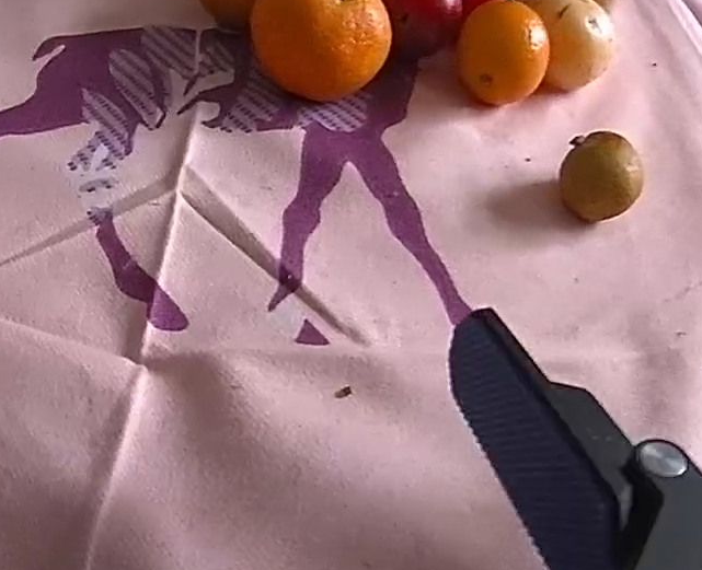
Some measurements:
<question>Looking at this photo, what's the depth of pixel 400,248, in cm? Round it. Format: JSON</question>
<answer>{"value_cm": 19}</answer>
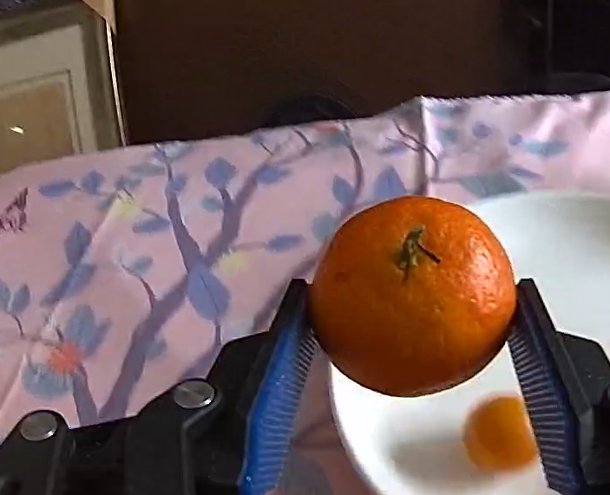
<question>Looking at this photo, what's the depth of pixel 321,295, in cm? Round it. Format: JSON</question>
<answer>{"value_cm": 11}</answer>
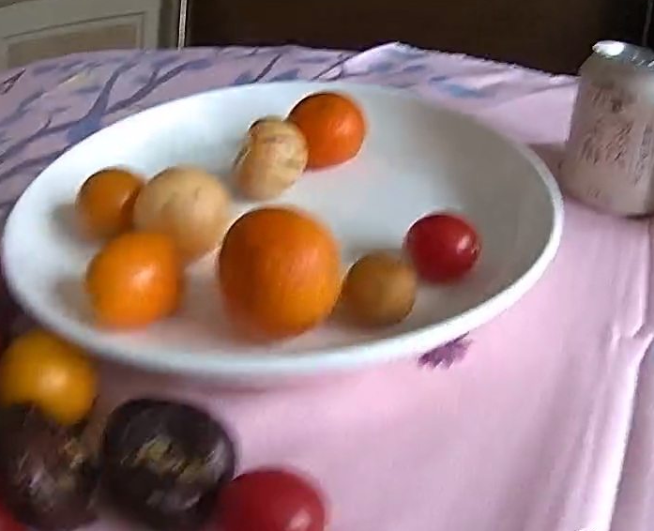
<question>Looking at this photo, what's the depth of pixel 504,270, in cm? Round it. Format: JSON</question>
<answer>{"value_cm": 22}</answer>
